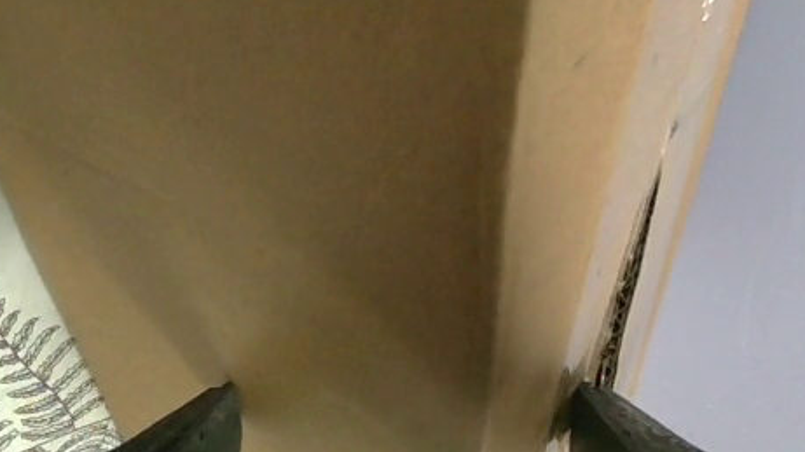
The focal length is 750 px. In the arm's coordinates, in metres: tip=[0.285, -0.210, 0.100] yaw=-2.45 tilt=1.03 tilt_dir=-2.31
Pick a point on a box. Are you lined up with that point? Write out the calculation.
Box: at (336, 95)
Spot straight below the gripper: (413, 402)
Error right in the picture ≈ -0.019 m
Error up in the picture ≈ 0.076 m
Picture right, in the arm's axes = (cos(yaw), sin(yaw)) = (cos(-2.45), sin(-2.45)) = (-0.770, -0.638)
Picture up, in the arm's axes = (-sin(yaw), cos(yaw)) = (0.638, -0.770)
Move = error right · picture right + error up · picture up = -0.019 · (-0.770, -0.638) + 0.076 · (0.638, -0.770) = (0.063, -0.046) m
Target = tip + move = (0.285, -0.210) + (0.063, -0.046) = (0.348, -0.256) m
Length of the move = √(0.063² + (-0.046)²) = 0.078 m
Lined up (within 0.02 m)? 0.078 ≥ 0.02, so no
